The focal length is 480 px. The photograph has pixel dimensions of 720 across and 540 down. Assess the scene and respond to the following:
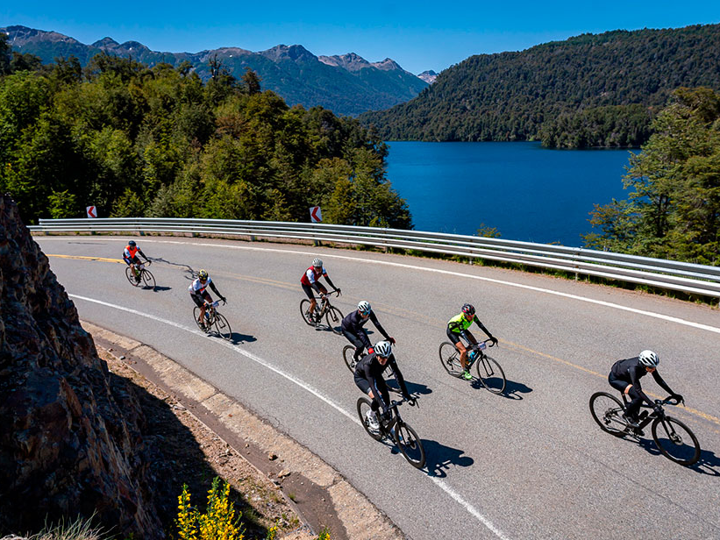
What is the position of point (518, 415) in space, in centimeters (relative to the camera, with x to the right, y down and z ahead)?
(276, 252, 831)

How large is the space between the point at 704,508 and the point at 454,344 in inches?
182

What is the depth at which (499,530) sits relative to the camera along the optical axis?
6140 millimetres

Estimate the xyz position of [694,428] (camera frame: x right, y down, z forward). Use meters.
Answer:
(5.26, 2.49, 7.40)

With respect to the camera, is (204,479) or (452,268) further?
(452,268)

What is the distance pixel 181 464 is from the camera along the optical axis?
8.04 meters

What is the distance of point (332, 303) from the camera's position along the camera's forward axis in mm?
14512

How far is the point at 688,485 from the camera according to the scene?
6409 mm

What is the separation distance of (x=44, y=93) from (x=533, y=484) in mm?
55857

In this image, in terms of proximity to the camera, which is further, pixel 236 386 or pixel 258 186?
pixel 258 186

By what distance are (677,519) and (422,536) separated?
3.22m

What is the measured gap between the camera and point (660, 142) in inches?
1173

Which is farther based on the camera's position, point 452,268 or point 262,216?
point 262,216

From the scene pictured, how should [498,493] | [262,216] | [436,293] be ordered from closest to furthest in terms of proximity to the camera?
[498,493] → [436,293] → [262,216]

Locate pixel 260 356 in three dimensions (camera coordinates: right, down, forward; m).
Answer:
(-2.38, 2.09, 11.85)

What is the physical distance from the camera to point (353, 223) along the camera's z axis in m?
35.5

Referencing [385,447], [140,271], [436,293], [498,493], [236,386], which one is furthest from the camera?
[140,271]

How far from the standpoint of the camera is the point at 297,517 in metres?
6.76

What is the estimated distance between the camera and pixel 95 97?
6292 centimetres

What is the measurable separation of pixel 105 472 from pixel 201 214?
36048 mm

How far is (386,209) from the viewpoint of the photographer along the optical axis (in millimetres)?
35167

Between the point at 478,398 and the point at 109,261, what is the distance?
66.6 ft

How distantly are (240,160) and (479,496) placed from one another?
135 ft
